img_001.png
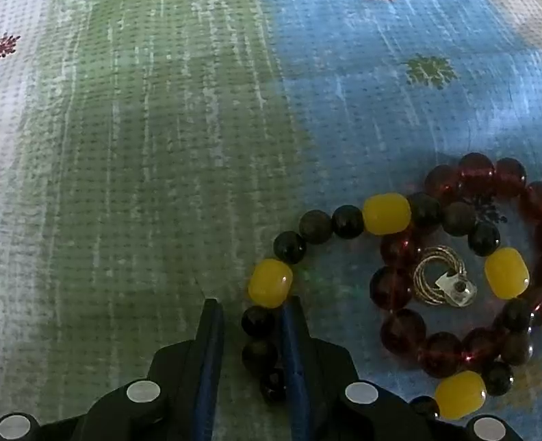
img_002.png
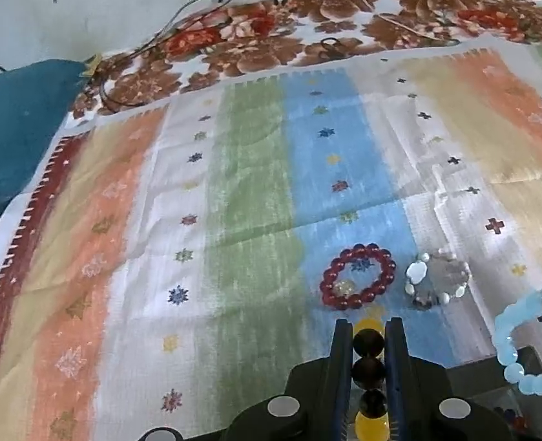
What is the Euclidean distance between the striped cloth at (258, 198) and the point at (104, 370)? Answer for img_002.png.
26.2cm
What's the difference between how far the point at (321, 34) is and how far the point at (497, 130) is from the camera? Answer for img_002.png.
32.8cm
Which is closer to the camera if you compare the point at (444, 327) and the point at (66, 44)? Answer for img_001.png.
the point at (444, 327)
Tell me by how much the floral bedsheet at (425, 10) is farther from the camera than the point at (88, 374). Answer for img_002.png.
40.9cm
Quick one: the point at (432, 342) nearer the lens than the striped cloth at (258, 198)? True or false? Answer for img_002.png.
true
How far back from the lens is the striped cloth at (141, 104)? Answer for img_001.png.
14.3cm
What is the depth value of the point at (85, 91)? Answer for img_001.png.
14.6cm
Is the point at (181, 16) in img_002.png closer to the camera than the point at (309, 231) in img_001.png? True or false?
false
